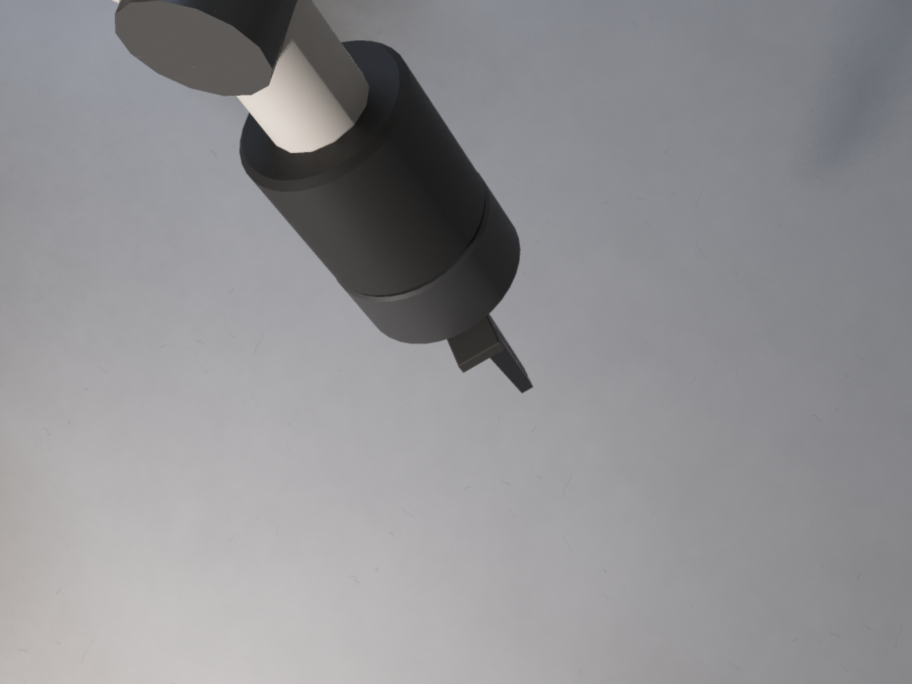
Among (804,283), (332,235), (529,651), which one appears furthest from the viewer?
(804,283)

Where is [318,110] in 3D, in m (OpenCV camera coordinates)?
(-0.050, -0.084, 0.519)

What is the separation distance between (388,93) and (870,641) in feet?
1.571

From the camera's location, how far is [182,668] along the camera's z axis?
82.1cm

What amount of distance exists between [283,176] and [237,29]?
81 mm

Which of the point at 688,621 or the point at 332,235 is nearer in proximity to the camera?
the point at 332,235

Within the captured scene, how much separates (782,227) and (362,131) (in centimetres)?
46.3

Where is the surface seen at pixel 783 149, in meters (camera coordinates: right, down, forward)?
(0.216, -0.127, 0.939)

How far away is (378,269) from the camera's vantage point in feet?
1.855

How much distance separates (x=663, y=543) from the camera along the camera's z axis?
2.779 ft

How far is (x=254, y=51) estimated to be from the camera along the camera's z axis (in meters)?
0.472

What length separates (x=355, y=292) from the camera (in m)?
0.593

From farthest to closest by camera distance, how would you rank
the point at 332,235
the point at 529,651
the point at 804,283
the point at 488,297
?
the point at 804,283 → the point at 529,651 → the point at 488,297 → the point at 332,235

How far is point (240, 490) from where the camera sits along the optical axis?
857 mm

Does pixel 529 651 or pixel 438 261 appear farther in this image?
pixel 529 651

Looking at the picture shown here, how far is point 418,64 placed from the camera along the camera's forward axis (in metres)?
0.960

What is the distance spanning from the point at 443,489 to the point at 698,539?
0.155 metres

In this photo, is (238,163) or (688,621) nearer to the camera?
(688,621)

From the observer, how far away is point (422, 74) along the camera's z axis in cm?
95.8

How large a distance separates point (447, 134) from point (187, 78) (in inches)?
4.30

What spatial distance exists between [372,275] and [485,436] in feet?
1.038

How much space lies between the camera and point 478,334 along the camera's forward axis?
59.9 centimetres

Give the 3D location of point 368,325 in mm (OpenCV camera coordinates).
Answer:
(-55, -10, 895)
